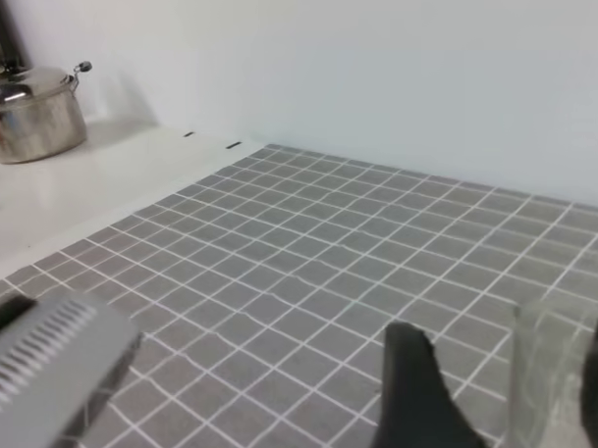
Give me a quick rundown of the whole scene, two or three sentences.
A tiled surface with light grout lines fills most of the view, with a pale wall behind it. A shiny metal pot sits on a white surface at the upper left. Blurry gripper parts show along the bottom edge, with a translucent piece near the lower right.
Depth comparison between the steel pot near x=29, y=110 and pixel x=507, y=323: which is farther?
steel pot near x=29, y=110
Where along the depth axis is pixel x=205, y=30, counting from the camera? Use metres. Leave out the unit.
1.043
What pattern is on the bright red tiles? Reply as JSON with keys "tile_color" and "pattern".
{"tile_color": "grey, not red", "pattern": "plain tiles in a grid with light grout lines"}
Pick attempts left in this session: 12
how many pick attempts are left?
12 pick attempts
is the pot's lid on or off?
Lid on
